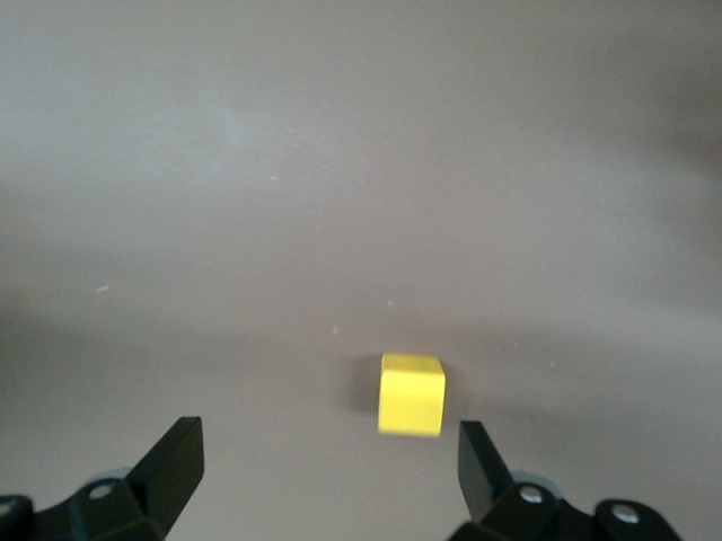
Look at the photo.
[request] How far would I have to move to get from the point at x=178, y=178 to the point at x=555, y=23 in a straight line (centimeters)? Roughly is fine. Digits only.
[reply] 34
[request] Please determine how far apart the point at x=577, y=90 and the point at x=584, y=389 are. (Unit: centimeters) Roughly is fine. Digits only.
[reply] 25
[request] Say the depth of the point at x=278, y=250. (Unit: centimeters) Roughly is fine. Digits only.
[reply] 39
[request] distance camera the point at x=555, y=23
(Unit: centimeters) Roughly is fine. Digits only.
[reply] 35
[request] If you measured straight from the point at x=287, y=290 to the point at x=278, y=250 with a ruler, what would you get (centimeters)? Roughly is fine. Digits only.
[reply] 4
[request] Compute the depth of the point at x=178, y=178 in camera coordinates. (Unit: centimeters) Roughly is fine. Digits only.
[reply] 39
[request] Report the depth value at the point at x=584, y=389. (Unit: centimeters) Roughly is fine. Digits only.
[reply] 38
